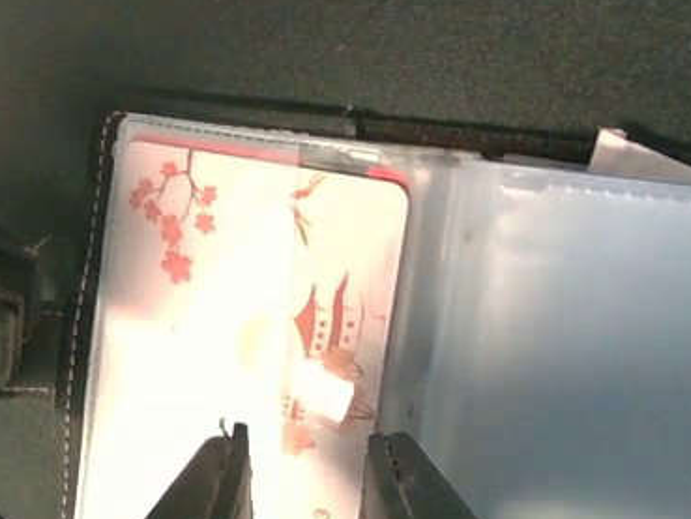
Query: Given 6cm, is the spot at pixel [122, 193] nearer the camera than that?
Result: No
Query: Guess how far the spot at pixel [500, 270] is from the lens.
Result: 9.5cm
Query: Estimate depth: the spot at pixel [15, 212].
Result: 15.4cm
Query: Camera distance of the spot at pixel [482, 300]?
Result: 9.6cm
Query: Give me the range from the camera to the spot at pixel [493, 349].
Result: 9.6cm
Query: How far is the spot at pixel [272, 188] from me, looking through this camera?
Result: 11.2cm
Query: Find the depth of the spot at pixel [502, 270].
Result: 9.5cm
